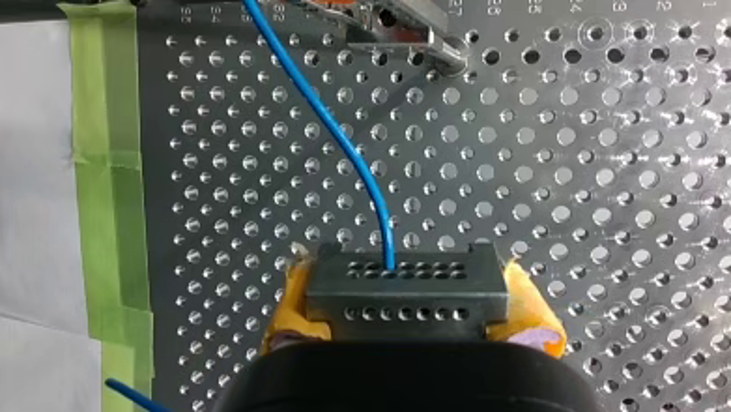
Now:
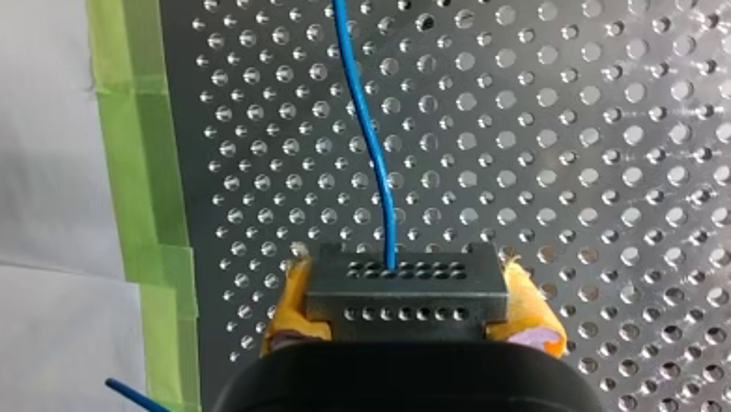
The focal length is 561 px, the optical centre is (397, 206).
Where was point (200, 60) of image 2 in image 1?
[173, 143]
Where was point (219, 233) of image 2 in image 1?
[178, 301]
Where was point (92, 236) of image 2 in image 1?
[59, 293]
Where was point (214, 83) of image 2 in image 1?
[184, 164]
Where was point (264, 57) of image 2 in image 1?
[232, 145]
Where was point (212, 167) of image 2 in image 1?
[176, 240]
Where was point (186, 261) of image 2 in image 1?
[146, 323]
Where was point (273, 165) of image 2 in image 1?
[234, 244]
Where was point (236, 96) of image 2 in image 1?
[204, 178]
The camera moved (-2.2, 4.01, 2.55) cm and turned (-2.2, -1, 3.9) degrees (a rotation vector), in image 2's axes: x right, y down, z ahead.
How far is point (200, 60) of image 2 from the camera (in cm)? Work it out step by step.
In image 1: (173, 143)
Lens distortion: small
Without the rotation = (173, 143) rotated by (2.2, 1, -3.9) degrees = (179, 137)
Parallax in y = 137 - 60 = 77 px
Pixels from centre = 137 - 206 = -69 px
Depth = (focal length × move down - pixels from centre × move ahead) / parallax = (561 × 4.01 - (-69) × 2.55) / 77 = (2249.61 - (-175.95)) / 77 = 2425.56 / 77 = 31.5 cm
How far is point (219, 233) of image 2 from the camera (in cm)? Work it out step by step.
In image 1: (178, 301)
Lens distortion: small
Without the rotation = (178, 301) rotated by (2.2, 1, -3.9) degrees = (197, 293)
Parallax in y = 293 - 233 = 60 px
Pixels from centre = 293 - 206 = 87 px
Depth = (focal length × move down - pixels from centre × move ahead) / parallax = (561 × 4.01 - 87 × 2.55) / 60 = (2249.61 - 221.85) / 60 = 2027.76 / 60 = 33.8 cm
